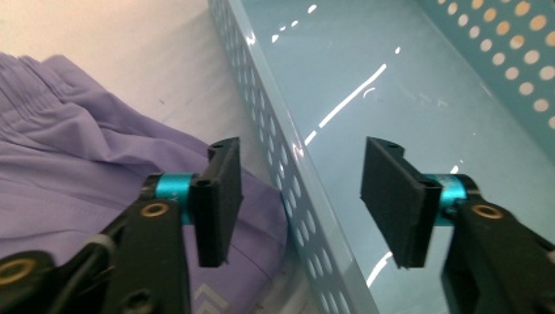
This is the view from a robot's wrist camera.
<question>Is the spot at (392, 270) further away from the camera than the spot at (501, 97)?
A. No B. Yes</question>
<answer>A</answer>
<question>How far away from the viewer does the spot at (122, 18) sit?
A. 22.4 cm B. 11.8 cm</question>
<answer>A</answer>
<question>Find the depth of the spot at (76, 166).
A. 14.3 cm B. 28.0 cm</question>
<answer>A</answer>
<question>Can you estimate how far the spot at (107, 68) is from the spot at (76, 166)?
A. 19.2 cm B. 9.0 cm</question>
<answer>B</answer>
